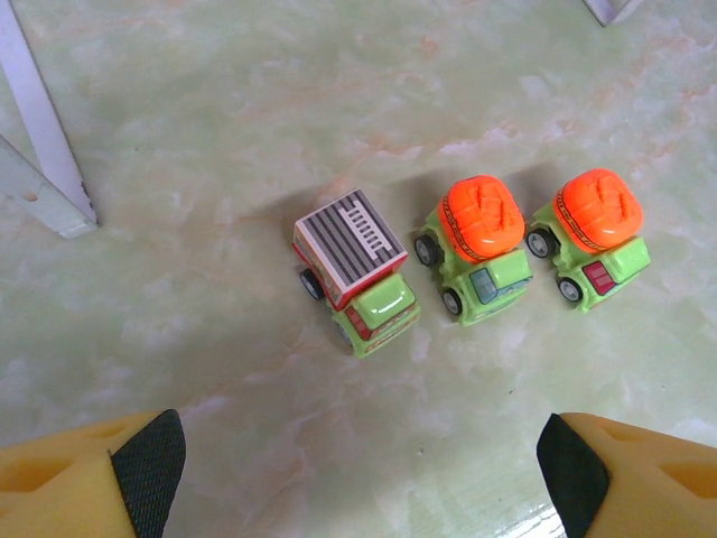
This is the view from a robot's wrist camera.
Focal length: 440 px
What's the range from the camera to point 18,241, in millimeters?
163 millimeters
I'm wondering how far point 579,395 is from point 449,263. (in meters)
0.08 meters
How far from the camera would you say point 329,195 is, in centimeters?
19 centimeters
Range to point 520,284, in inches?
6 inches
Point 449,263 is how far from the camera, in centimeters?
17 centimeters
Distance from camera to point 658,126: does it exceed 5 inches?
Yes
